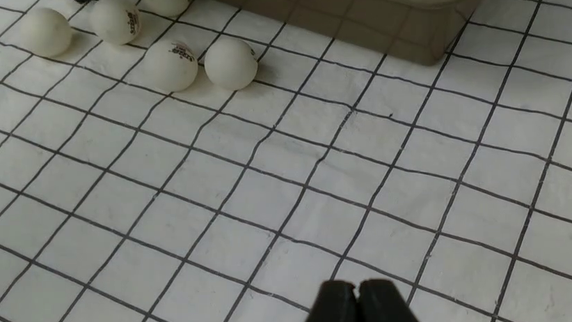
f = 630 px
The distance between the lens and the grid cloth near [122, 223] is 441 millimetres.
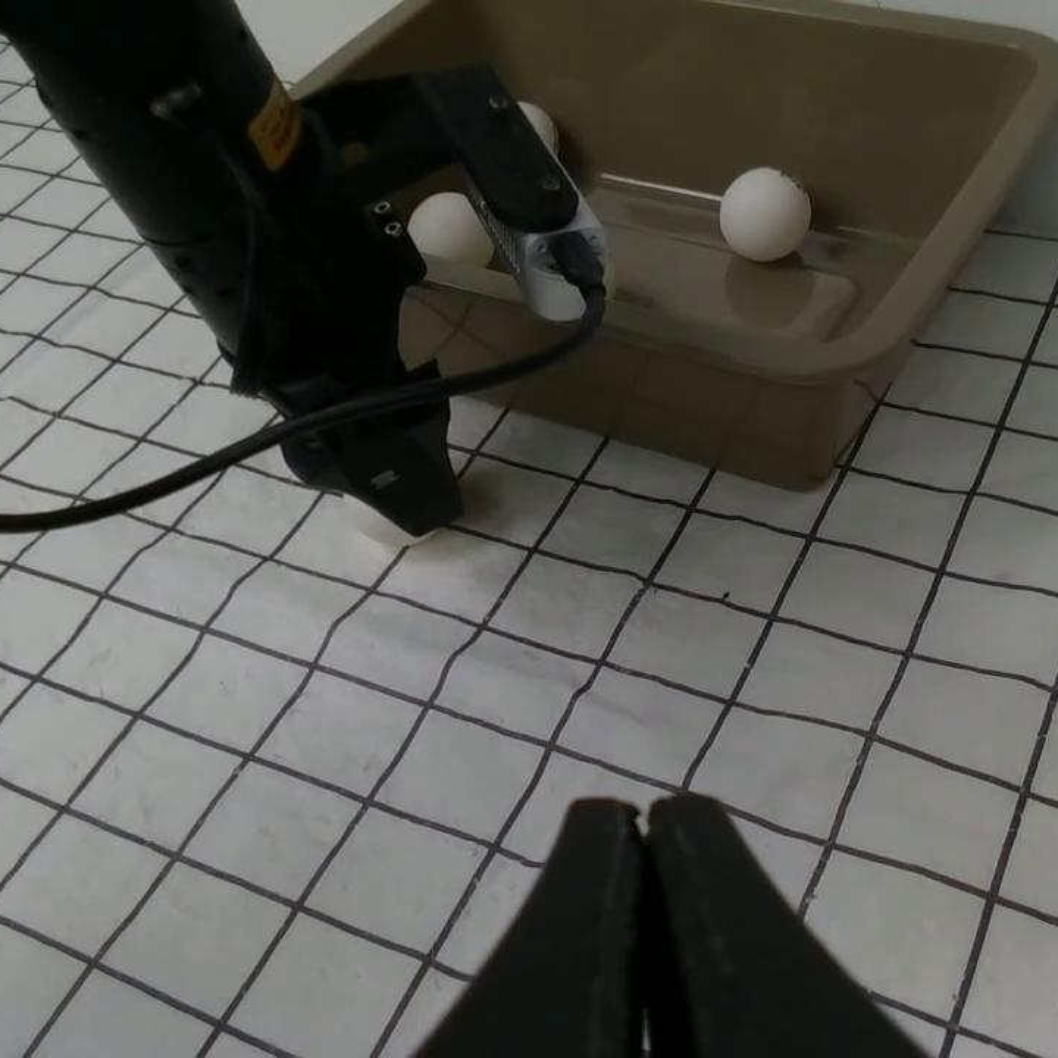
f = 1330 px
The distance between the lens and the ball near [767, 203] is 593 millimetres.
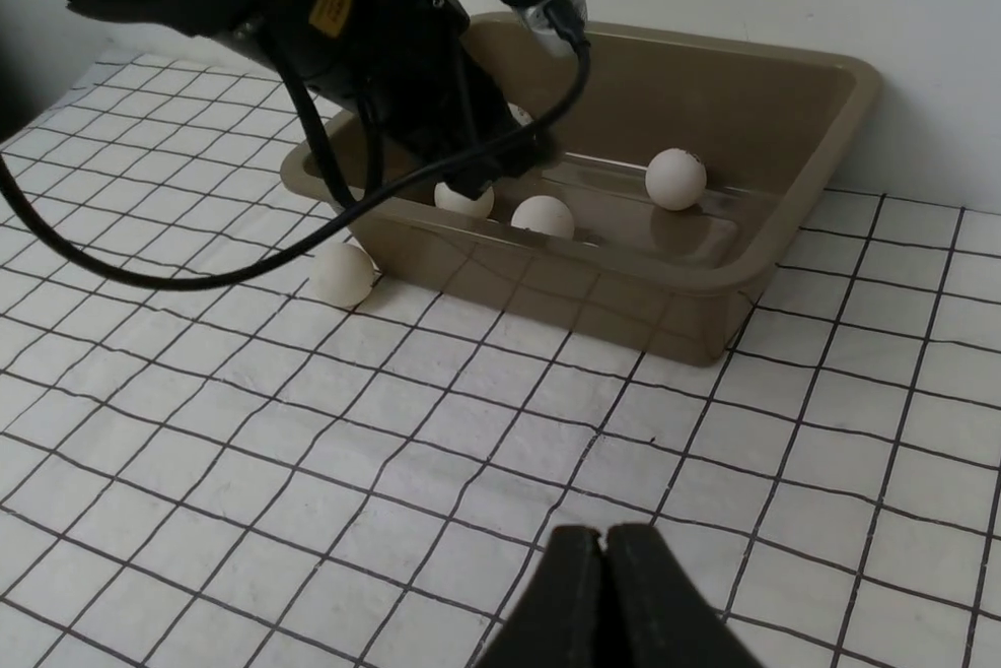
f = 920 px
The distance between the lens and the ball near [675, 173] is 606 millimetres.
